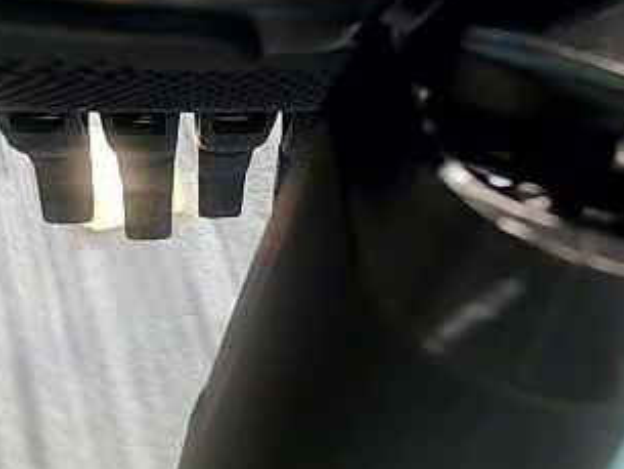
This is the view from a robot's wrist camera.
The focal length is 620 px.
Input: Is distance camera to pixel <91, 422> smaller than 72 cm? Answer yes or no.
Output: yes
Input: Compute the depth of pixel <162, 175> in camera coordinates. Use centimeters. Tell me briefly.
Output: Measured from the camera, pixel <162, 175> is 13.5 cm away.
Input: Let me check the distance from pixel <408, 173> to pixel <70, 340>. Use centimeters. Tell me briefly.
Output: Pixel <408, 173> and pixel <70, 340> sit about 53.8 cm from each other.
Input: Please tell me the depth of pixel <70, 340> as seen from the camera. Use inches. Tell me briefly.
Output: Along the camera's viewing axis, pixel <70, 340> is 21.4 in out.
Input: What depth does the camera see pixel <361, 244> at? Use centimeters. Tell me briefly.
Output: Measured from the camera, pixel <361, 244> is 7.1 cm away.
